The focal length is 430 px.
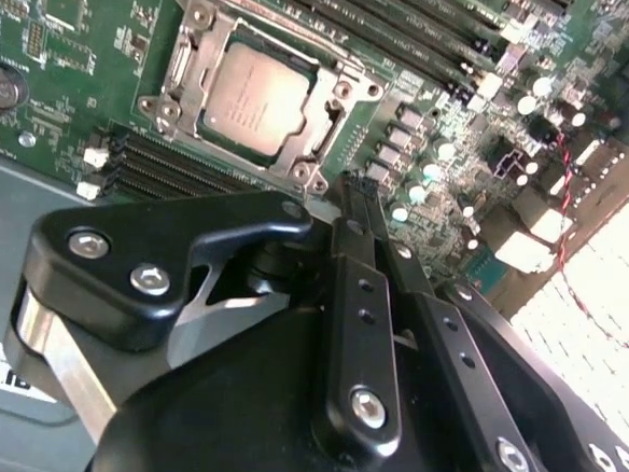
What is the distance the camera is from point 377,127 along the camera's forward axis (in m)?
0.207

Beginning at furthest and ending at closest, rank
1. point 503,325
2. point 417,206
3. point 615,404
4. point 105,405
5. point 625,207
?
point 417,206 > point 625,207 > point 615,404 > point 503,325 > point 105,405

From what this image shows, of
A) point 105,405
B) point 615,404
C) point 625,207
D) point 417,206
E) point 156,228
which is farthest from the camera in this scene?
point 417,206

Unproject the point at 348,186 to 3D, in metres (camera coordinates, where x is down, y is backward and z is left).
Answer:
(-0.017, -0.151, -0.012)

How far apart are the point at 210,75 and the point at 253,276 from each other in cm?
12.0

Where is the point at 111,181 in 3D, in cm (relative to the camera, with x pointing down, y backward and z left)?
(-2.8, -22.0, 10.5)

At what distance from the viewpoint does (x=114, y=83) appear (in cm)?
20.1

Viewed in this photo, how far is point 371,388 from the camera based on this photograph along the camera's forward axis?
0.068m

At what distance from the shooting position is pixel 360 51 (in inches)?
7.37

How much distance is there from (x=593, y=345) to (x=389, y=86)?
141mm

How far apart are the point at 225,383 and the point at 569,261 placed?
19.2 centimetres

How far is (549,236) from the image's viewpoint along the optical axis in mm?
204

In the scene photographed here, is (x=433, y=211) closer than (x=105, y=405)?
No

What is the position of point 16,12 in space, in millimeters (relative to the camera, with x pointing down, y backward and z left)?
(-99, -186, 132)

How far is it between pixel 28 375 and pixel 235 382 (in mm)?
45

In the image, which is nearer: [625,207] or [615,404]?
[615,404]

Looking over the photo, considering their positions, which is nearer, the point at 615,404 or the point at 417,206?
the point at 615,404

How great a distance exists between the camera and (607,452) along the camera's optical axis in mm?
81

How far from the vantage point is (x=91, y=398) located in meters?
0.067

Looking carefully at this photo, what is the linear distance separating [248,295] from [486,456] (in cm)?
6.4

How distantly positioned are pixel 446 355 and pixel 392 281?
32 millimetres

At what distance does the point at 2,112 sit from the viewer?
0.693 ft

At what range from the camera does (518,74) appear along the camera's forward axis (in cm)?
19.0
